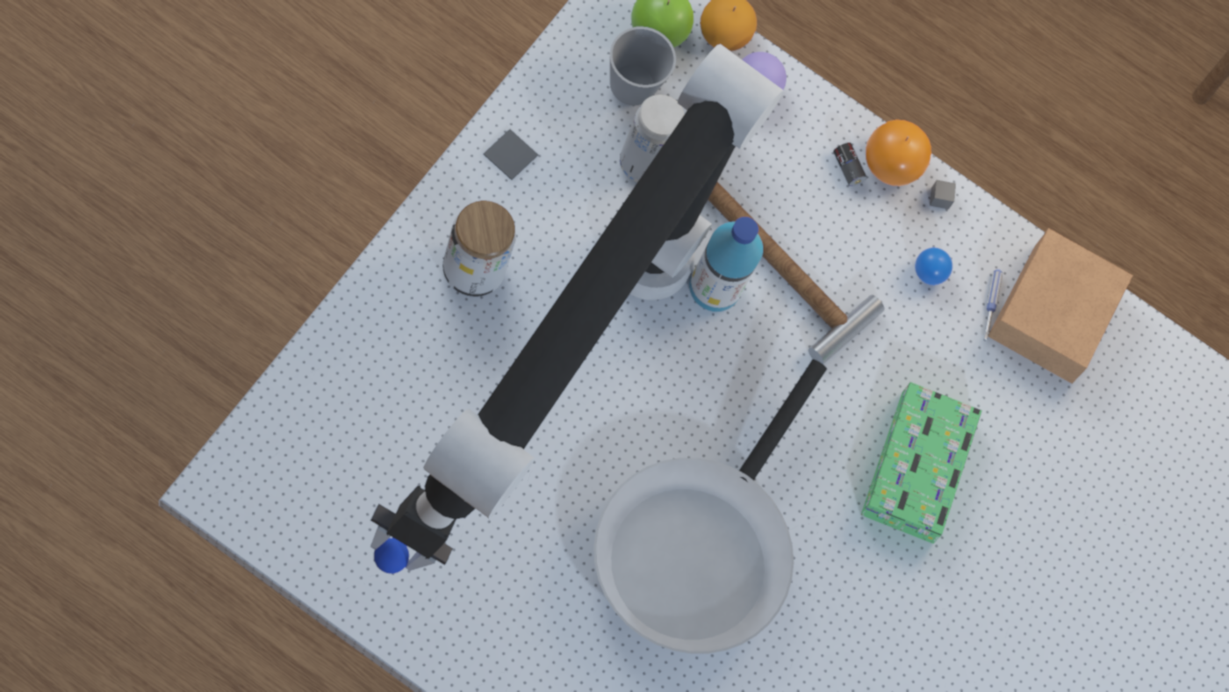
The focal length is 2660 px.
range the box at (1060, 306) to the block at (943, 194) - 0.21 m
dist point (719, 164) to the battery at (850, 164) - 0.41 m
d(point (954, 196), point (690, 96)) - 0.60 m
Distance (point (576, 263), point (772, 623)) - 0.51 m
